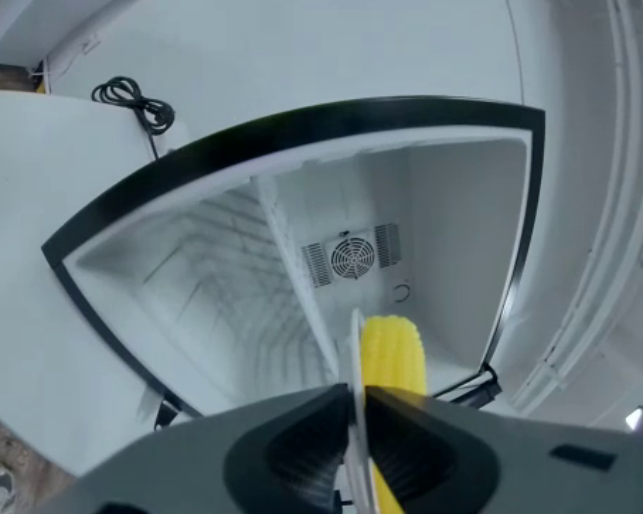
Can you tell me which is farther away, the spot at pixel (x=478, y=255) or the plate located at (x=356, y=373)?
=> The farther one is the spot at pixel (x=478, y=255).
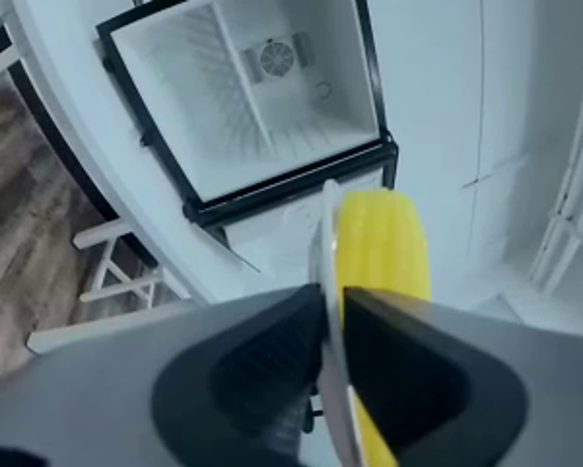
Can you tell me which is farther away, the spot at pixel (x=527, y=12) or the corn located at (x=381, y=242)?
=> The farther one is the spot at pixel (x=527, y=12).
